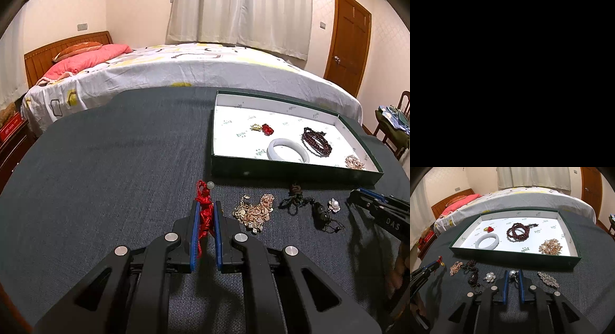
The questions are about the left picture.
**Question:** Estimate how far from the lens the point at (262, 206) is.
A: 16.3 cm
B: 27.6 cm
C: 9.7 cm
D: 5.7 cm
**Answer:** A

**Question:** Estimate the real-world distance between the point at (247, 274) and the point at (168, 231).
A: 45.1 cm
B: 5.3 cm
C: 10.8 cm
D: 22.1 cm
**Answer:** C

**Question:** Guess how far the point at (247, 274) is from the lens.
A: 2.7 cm
B: 5.3 cm
**Answer:** B

